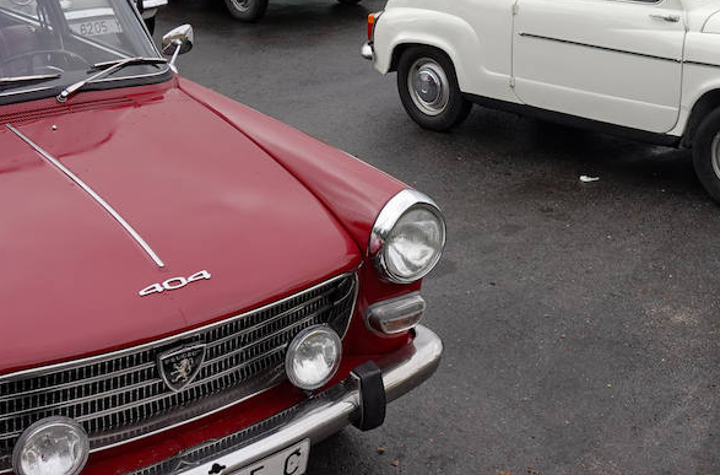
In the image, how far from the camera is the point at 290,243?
3.32 meters

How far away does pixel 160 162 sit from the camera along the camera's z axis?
11.9 feet

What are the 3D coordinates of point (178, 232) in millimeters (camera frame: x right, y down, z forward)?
(-536, -18, 3246)

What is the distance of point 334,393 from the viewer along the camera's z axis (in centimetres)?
341

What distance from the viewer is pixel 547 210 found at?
6.48 m

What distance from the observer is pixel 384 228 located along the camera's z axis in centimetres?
346

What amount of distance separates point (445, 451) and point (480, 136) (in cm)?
397

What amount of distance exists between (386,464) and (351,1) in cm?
930

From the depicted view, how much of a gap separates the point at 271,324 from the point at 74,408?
0.62m

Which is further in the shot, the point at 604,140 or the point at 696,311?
the point at 604,140

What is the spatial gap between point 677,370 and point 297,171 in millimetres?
1988

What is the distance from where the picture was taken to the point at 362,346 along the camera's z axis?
358cm

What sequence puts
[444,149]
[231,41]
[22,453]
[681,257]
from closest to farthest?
[22,453], [681,257], [444,149], [231,41]

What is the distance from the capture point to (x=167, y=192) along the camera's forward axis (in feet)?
11.3

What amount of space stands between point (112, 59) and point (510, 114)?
421 cm

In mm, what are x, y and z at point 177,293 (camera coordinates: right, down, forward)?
(-500, 150, 3025)

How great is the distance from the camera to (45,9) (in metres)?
4.25

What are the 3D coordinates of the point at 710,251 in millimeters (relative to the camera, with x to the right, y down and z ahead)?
(1884, 67, 5860)

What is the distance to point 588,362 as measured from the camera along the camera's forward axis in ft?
15.7

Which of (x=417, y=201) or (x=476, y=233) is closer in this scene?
(x=417, y=201)

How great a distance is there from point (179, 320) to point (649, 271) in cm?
331

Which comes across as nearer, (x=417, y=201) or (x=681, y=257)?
(x=417, y=201)

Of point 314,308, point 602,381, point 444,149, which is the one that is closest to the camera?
point 314,308
